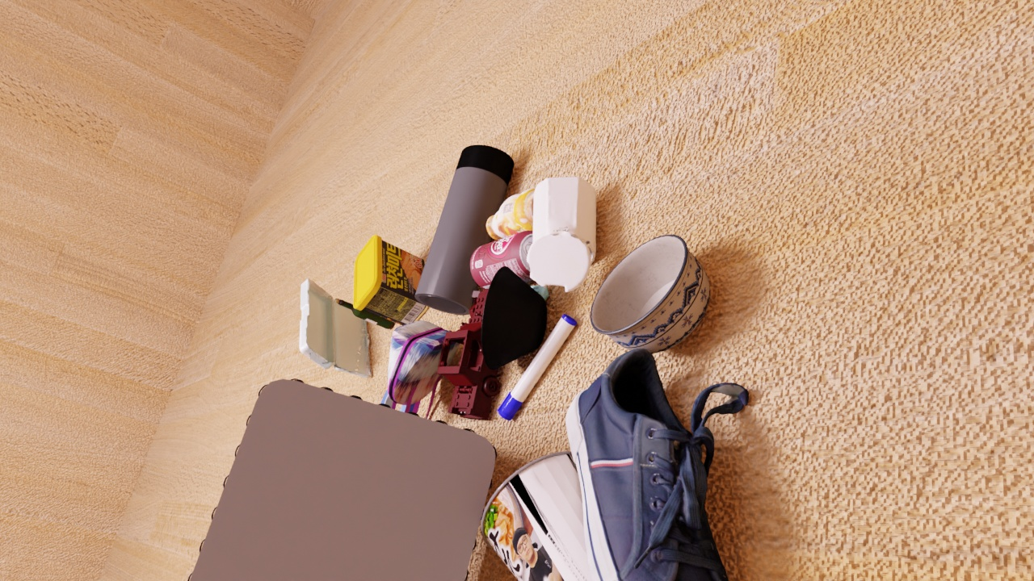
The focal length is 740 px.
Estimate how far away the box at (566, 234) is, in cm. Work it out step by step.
Opposite edges: (577, 177), (566, 291)
Physical size ≈ 13.3 cm
Apparent size = √((577 − 566)² + (291 − 177)²) = 115 px
Distance from the camera = focal length × physical size ÷ apparent size = 740 × 13.3 ÷ 115 = 85.6 cm
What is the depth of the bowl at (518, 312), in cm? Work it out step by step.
Opposite edges: (506, 267), (492, 369)
Physical size ≈ 12.1 cm
Apparent size = √((506 − 492)² + (369 − 267)²) = 103 px
Distance from the camera = focal length × physical size ÷ apparent size = 740 × 12.1 ÷ 103 = 86.9 cm
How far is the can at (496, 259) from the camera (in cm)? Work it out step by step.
Opposite edges: (469, 264), (528, 264)
Physical size ≈ 7.6 cm
Apparent size = 528 − 469 = 59 px
Distance from the camera = focal length × physical size ÷ apparent size = 740 × 7.6 ÷ 59 = 95.3 cm
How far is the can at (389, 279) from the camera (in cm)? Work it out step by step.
Opposite edges: (379, 236), (379, 317)
Physical size ≈ 13.3 cm
Apparent size = 317 − 236 = 81 px
Distance from the camera = focal length × physical size ÷ apparent size = 740 × 13.3 ÷ 81 = 121.5 cm
